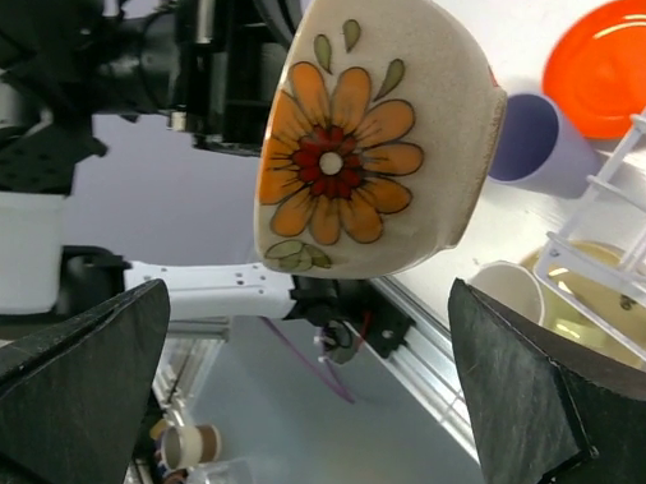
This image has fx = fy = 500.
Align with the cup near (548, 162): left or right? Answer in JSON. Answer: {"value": "right"}
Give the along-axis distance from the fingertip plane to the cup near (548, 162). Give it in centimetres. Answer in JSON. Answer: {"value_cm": 24.1}
